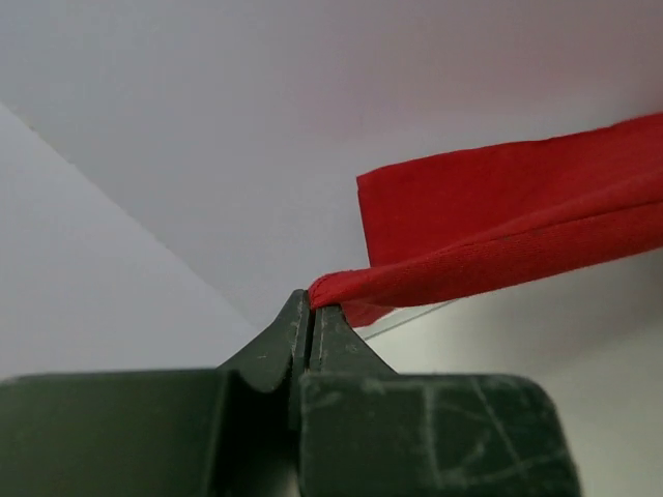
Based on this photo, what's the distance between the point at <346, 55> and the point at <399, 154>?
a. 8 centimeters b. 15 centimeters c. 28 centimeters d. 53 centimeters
b
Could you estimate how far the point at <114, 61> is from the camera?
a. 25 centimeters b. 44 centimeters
b
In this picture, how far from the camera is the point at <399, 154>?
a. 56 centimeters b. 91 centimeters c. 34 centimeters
a
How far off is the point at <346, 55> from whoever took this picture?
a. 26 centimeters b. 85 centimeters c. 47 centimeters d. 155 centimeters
c
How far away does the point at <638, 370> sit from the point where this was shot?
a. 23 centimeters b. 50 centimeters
b
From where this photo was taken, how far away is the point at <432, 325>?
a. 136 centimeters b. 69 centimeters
b
